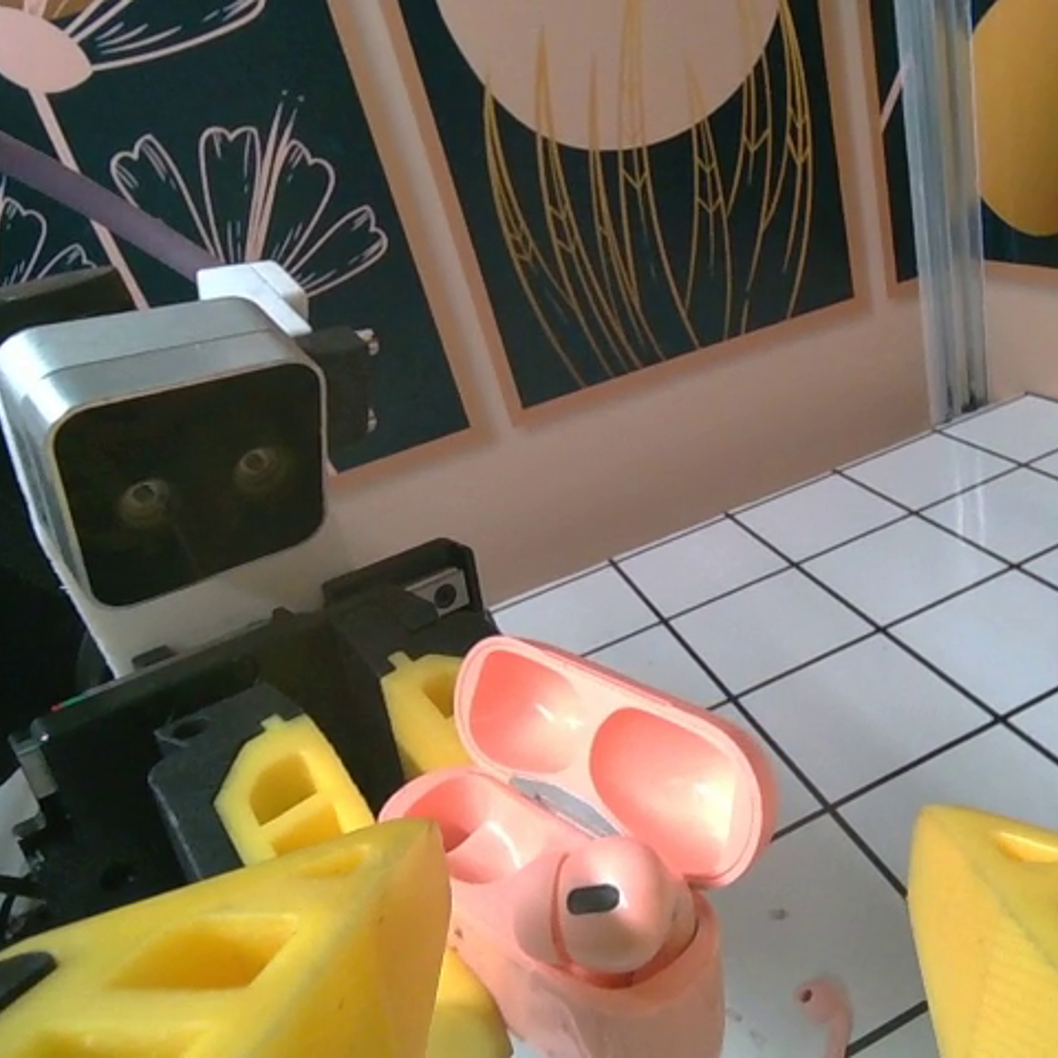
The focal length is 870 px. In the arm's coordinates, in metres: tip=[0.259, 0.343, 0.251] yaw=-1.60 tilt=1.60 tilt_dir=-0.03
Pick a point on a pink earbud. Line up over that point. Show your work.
Pink earbud: pixel (602, 913)
Where the gripper would land: (706, 985)
Error right in the picture ≈ -0.010 m
Error up in the picture ≈ 0.003 m
Picture right, in the arm's axes = (cos(yaw), sin(yaw)) = (cos(-1.60), sin(-1.60)) = (-0.029, -1.000)
Picture up, in the arm's axes = (-sin(yaw), cos(yaw)) = (1.000, -0.029)
Move = error right × picture right + error up × picture up = -0.010 × (-0.029, -1.000) + 0.003 × (1.000, -0.029) = (0.003, 0.010) m
New position = tip + move = (0.259, 0.343) + (0.003, 0.010) = (0.262, 0.353) m
Length of the move = √(0.003² + 0.010²) = 0.010 m
Lined up to begin with (within 0.02 m)? 0.010 < 0.02, so yes
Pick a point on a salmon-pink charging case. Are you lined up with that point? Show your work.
Salmon-pink charging case: pixel (583, 754)
Where the gripper would land: (706, 985)
Error right in the picture ≈ -0.014 m
Error up in the picture ≈ 0.030 m
Picture right, in the arm's axes = (cos(yaw), sin(yaw)) = (cos(-1.60), sin(-1.60)) = (-0.029, -1.000)
Picture up, in the arm's axes = (-sin(yaw), cos(yaw)) = (1.000, -0.029)
Move = error right × picture right + error up × picture up = -0.014 × (-0.029, -1.000) + 0.030 × (1.000, -0.029) = (0.030, 0.013) m
New position = tip + move = (0.259, 0.343) + (0.030, 0.013) = (0.289, 0.356) m
Length of the move = √(0.030² + 0.013²) = 0.033 m
Lined up (within 0.02 m)? 0.033 ≥ 0.02, so no
